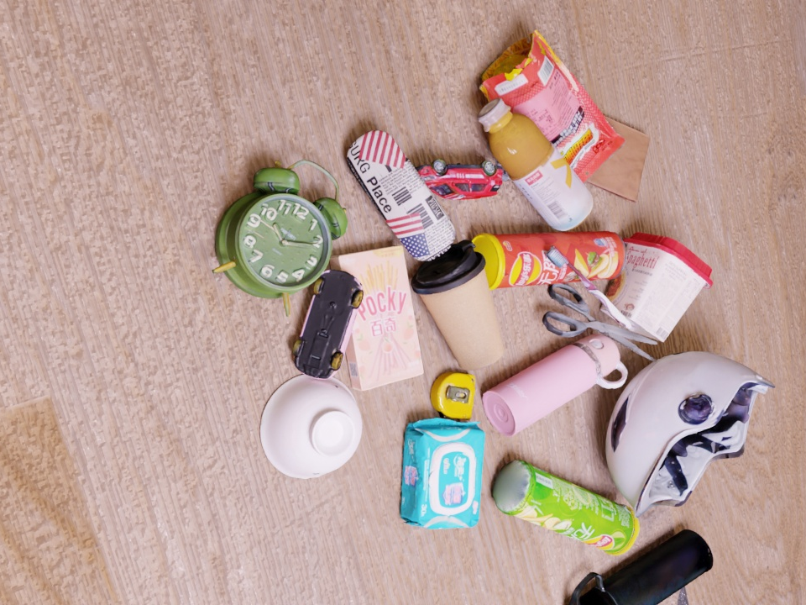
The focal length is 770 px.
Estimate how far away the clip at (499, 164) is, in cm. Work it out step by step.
Edge pixels: (488, 142), (510, 181)
Real size ≈ 5.7 cm
Size in pixels = √((510 − 488)² + (181 − 142)²) = 45 px
Distance from the camera = focal length × real size / size in pixels = 770 × 5.7 / 45 = 97.5 cm
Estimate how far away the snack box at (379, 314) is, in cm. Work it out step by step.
Edge pixels: (365, 250), (386, 385)
Real size ≈ 15.8 cm
Size in pixels = √((386 − 365)² + (385 − 250)²) = 137 px
Distance from the camera = focal length × real size / size in pixels = 770 × 15.8 / 137 = 88.8 cm
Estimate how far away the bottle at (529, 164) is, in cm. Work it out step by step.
Edge pixels: (486, 104), (581, 223)
Real size ≈ 19.1 cm
Size in pixels = √((581 − 486)² + (223 − 104)²) = 152 px
Distance from the camera = focal length × real size / size in pixels = 770 × 19.1 / 152 = 96.8 cm
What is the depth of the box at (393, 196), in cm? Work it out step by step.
Edge pixels: (359, 136), (441, 255)
Real size ≈ 16.6 cm
Size in pixels = √((441 − 359)² + (255 − 136)²) = 145 px
Distance from the camera = focal length × real size / size in pixels = 770 × 16.6 / 145 = 88.2 cm
